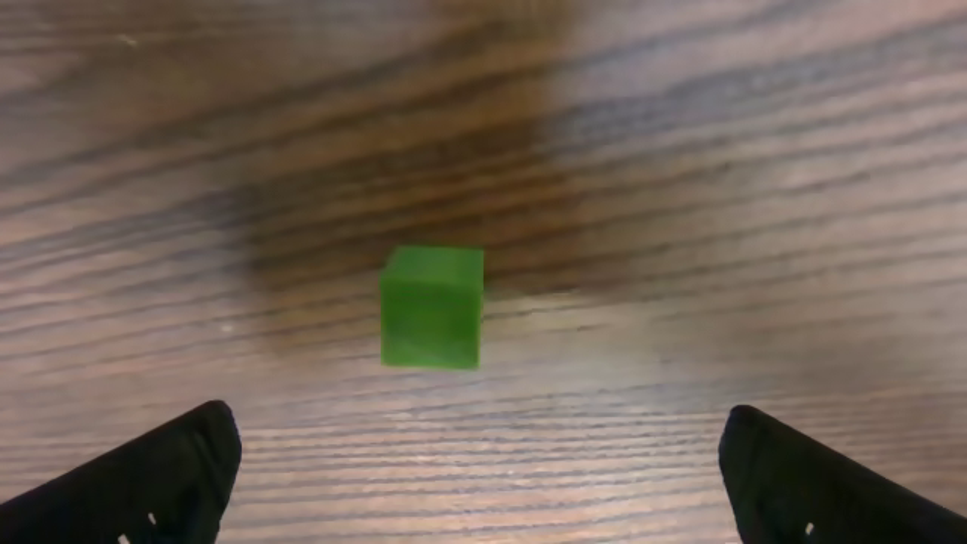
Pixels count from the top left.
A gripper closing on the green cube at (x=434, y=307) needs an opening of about 1.0 inches.
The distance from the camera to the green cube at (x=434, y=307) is 4.9 inches.
